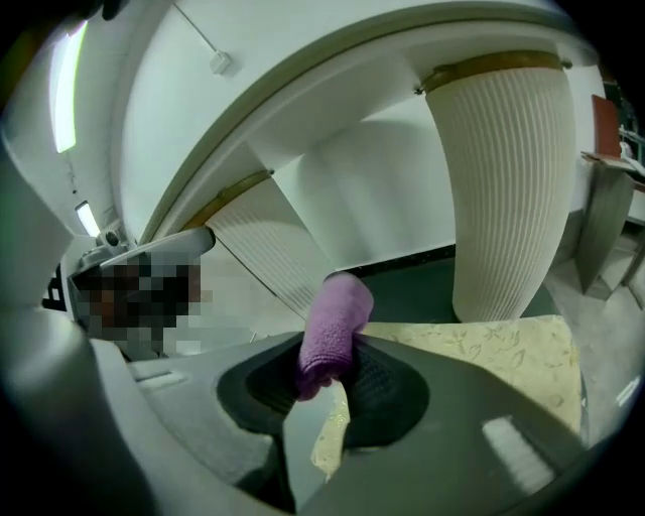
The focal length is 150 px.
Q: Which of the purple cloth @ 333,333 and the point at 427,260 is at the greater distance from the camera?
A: The point at 427,260
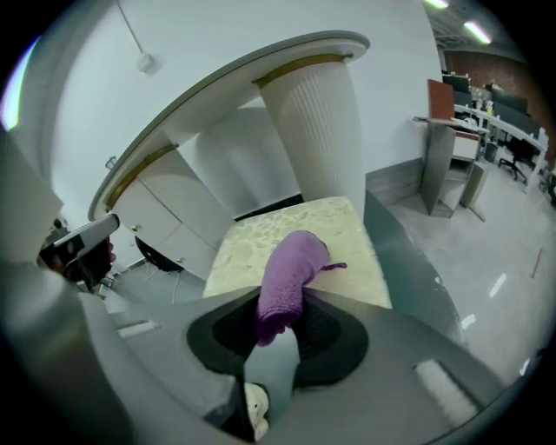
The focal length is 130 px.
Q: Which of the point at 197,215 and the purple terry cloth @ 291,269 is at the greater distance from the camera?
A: The point at 197,215
